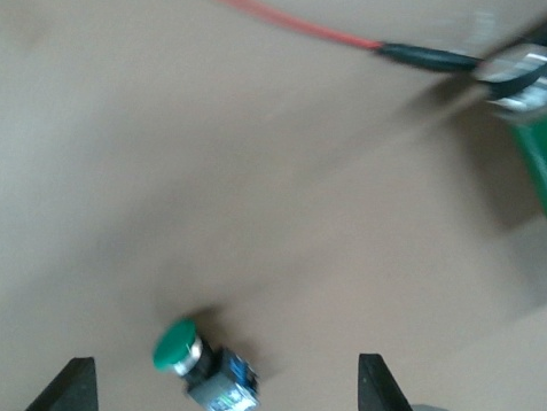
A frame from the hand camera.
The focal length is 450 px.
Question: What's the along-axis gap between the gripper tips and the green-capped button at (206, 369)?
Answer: 5.4 inches

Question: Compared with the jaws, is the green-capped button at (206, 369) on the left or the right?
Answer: Left

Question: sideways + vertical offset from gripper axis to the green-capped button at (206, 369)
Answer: 1.0 inches left, 2.7 inches down

